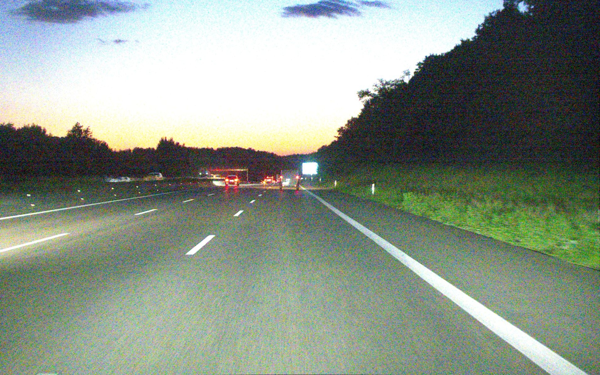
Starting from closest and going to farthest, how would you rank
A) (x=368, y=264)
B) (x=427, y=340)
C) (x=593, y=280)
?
(x=427, y=340), (x=593, y=280), (x=368, y=264)

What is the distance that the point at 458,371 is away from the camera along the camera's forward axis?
27.4ft

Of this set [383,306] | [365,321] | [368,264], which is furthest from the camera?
[368,264]

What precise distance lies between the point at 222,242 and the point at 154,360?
14439mm

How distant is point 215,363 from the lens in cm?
858

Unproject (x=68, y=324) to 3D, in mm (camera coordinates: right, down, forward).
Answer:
(-2273, 1391, 10629)

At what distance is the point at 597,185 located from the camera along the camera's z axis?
35.1m

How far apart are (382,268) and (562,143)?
1070 inches

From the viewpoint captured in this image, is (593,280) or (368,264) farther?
(368,264)

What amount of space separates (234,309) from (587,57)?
230ft

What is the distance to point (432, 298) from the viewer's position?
13221 millimetres

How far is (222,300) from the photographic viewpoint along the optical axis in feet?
42.3

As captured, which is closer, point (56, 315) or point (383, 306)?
point (56, 315)

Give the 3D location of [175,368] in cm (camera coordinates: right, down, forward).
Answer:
(-95, 143, 832)

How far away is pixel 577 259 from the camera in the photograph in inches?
756

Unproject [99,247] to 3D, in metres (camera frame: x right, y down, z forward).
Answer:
(-3.93, 1.25, 21.23)

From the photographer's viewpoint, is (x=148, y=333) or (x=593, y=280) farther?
(x=593, y=280)

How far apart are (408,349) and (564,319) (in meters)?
2.68

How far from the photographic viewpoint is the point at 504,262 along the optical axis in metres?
19.0

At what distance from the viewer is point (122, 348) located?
361 inches

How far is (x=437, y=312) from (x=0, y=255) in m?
9.71

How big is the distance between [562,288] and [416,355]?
6.34m

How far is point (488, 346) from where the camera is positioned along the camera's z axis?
9.57m
